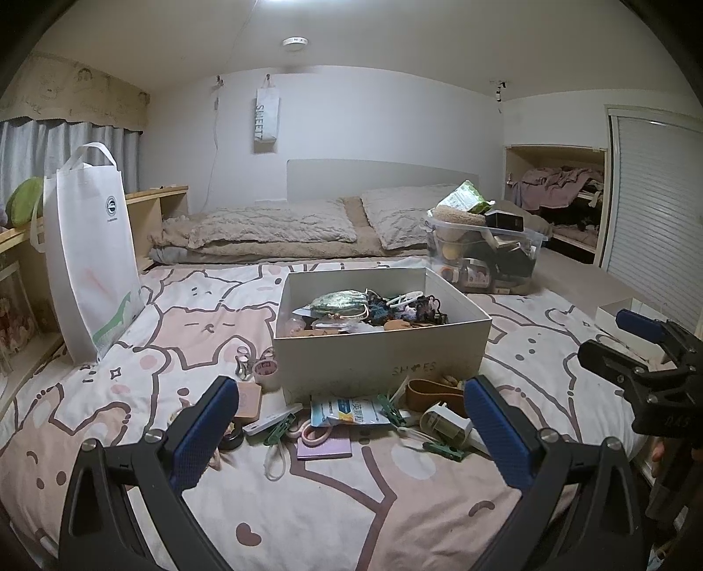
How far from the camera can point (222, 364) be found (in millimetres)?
435

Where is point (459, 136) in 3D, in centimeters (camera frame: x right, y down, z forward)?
(67.6, -100.9, 132.6)

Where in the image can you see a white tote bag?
(88,259)

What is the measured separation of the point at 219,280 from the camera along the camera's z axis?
0.78 meters

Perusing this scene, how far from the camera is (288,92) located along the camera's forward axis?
1072 millimetres

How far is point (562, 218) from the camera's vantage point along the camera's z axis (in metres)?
1.17

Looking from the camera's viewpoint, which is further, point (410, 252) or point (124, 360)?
point (410, 252)

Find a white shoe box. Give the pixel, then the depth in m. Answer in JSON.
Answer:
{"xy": [382, 351], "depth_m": 0.342}

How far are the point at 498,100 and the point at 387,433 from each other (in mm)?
1662

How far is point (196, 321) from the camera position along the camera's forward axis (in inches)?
21.84

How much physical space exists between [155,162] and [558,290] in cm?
198.5

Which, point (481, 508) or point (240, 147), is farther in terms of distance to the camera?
point (240, 147)

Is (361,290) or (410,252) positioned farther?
(410,252)

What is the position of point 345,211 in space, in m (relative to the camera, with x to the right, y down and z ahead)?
(-0.016, -0.431, 1.242)

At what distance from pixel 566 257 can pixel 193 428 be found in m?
1.58

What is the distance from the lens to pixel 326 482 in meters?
0.24

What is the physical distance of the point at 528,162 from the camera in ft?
4.65

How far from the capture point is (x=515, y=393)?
354mm

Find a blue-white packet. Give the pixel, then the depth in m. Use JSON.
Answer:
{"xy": [347, 410], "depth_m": 0.319}

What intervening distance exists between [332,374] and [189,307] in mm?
480
